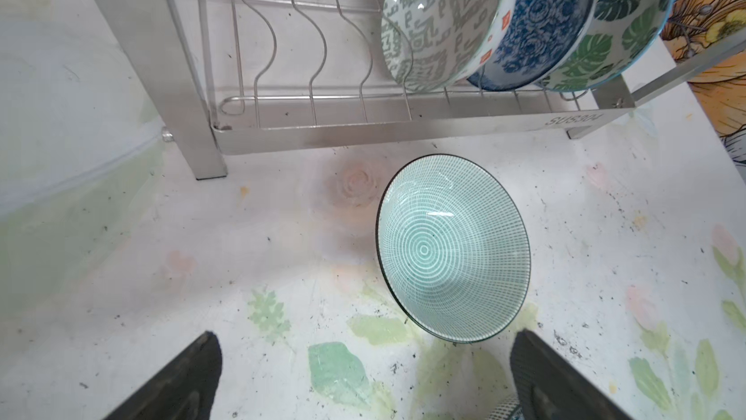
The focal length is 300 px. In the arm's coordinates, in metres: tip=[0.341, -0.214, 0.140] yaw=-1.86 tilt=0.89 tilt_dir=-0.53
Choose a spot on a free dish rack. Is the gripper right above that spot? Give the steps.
Free dish rack: at (291, 84)
Going straight down, the gripper lands at: (313, 331)
Offset right in the image ≈ -0.031 m
Offset up in the image ≈ 0.183 m
Image right, in the arm's axes = (cos(yaw), sin(yaw)) = (cos(-1.86), sin(-1.86)) = (-0.285, -0.958)
Image up, in the arm's axes = (-sin(yaw), cos(yaw)) = (0.958, -0.285)
Move = offset right × image right + offset up × image up = -0.031 × (-0.285, -0.958) + 0.183 × (0.958, -0.285) = (0.184, -0.022) m
Target = tip + move = (0.341, -0.214) + (0.184, -0.022) = (0.525, -0.236) m
Length of the move = √(0.184² + (-0.022)²) = 0.185 m
Lined up (within 0.02 m)? 0.185 ≥ 0.02, so no
